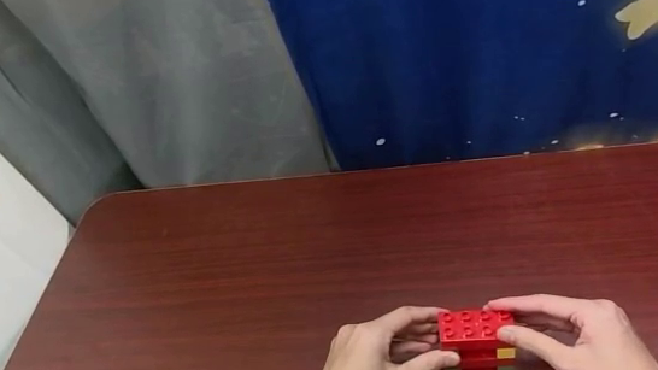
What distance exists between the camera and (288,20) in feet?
2.003

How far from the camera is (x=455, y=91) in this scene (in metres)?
0.672

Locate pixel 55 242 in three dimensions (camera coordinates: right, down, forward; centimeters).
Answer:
(-36.8, 8.7, 78.5)

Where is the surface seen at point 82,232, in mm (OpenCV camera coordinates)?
(-339, 74, 803)

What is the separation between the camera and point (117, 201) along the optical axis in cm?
85.1

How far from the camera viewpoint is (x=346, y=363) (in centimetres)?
44.7

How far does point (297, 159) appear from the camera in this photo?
2.536 ft

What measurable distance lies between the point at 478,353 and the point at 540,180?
0.976 ft

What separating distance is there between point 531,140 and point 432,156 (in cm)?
12.9

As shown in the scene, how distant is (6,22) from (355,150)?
0.500 metres

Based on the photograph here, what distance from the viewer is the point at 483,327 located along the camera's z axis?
0.467m

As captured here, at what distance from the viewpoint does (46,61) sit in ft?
2.718

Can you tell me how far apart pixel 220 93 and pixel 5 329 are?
1.303 feet

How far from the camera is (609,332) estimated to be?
0.408 m

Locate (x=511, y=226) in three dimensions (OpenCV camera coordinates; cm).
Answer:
(21.3, 5.4, 65.2)

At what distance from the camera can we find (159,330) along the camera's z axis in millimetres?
640
